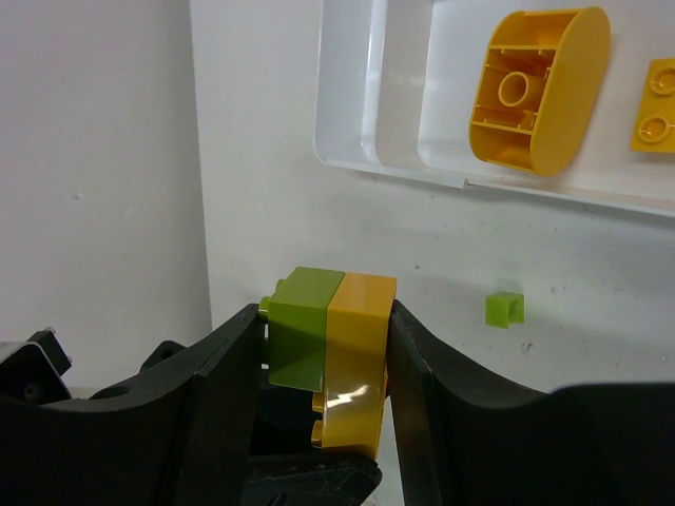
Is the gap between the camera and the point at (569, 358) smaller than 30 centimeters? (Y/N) Y
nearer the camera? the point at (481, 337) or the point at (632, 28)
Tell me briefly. The point at (632, 28) is closer.
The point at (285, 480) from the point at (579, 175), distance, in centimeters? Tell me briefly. Roughly 17.5 centimeters in a straight line.
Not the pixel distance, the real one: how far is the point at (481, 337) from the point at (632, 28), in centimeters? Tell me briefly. Best guess: 16.3 centimeters.
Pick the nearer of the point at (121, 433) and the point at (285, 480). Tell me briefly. The point at (121, 433) is closer to the camera.
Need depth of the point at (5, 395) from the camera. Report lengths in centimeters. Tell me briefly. The depth is 17.0 centimeters.
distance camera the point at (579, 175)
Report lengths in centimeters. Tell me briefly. 18.6 centimeters from the camera.
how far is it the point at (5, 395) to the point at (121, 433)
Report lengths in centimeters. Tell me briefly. The distance is about 16.6 centimeters.
